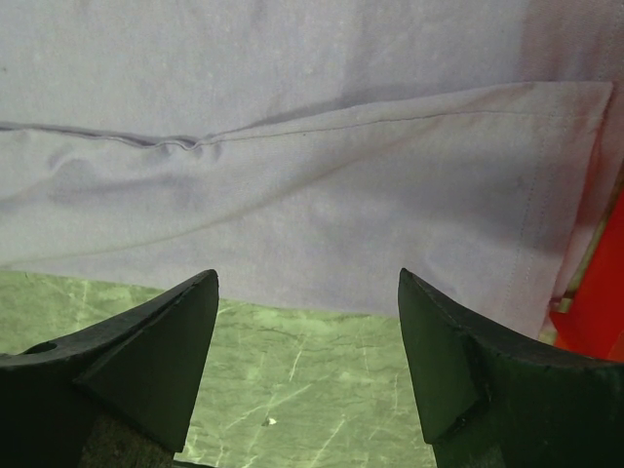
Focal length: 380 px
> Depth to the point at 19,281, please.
271 mm
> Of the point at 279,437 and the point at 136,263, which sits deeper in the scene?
The point at 279,437
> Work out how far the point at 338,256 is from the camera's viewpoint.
218 mm
